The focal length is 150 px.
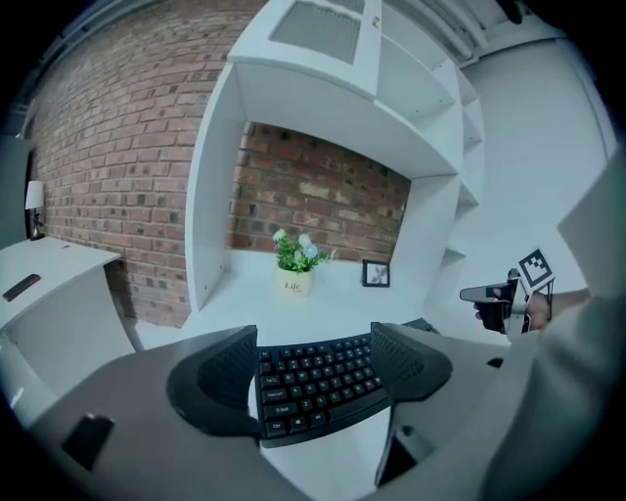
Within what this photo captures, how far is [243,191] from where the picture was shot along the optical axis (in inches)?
19.07

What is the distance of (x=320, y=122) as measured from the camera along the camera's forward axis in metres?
0.349

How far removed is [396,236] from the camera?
72.9 centimetres

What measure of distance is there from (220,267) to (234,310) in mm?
177

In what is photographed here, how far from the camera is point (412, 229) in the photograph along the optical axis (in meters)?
0.556

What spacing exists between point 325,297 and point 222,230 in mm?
372

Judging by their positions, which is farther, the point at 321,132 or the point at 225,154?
the point at 321,132

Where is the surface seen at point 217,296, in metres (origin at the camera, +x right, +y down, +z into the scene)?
(-0.244, 0.115, 0.331)

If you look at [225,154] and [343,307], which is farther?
[343,307]

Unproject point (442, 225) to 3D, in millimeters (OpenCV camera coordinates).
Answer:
(463, -92, 426)

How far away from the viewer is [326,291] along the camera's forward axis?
19.46 inches

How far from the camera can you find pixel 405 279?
56.4 cm

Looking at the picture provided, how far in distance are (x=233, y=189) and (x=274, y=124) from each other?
0.864ft

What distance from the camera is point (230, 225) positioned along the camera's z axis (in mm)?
504

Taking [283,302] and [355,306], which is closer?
[283,302]

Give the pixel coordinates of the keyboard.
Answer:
(318,382)

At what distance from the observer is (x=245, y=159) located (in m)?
0.453

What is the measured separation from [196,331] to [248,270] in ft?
0.925
